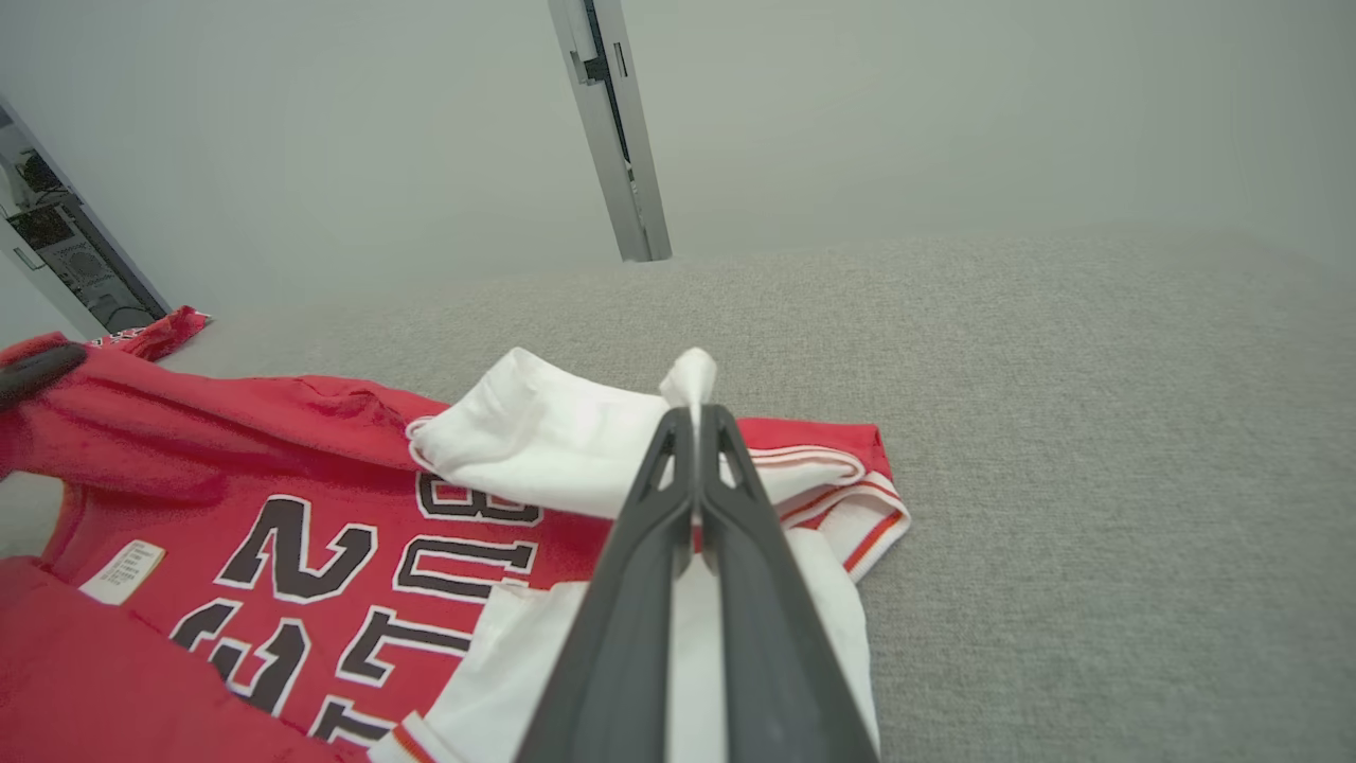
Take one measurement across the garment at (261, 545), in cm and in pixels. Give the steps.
True span ≈ 12.7 cm
Edge pixels: (193, 653), (366, 382)
Span in the image = √((366 - 193)² + (653 - 382)²) = 322 px
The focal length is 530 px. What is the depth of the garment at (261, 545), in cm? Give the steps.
Depth = focal length × true span / span in the image = 530 × 12.7 / 322 = 20.9 cm
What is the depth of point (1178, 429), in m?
0.201
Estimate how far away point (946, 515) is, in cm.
19.0
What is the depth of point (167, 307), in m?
1.005
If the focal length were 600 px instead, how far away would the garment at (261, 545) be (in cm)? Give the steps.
Depth = focal length × true span / span in the image = 600 × 12.7 / 322 = 23.7 cm
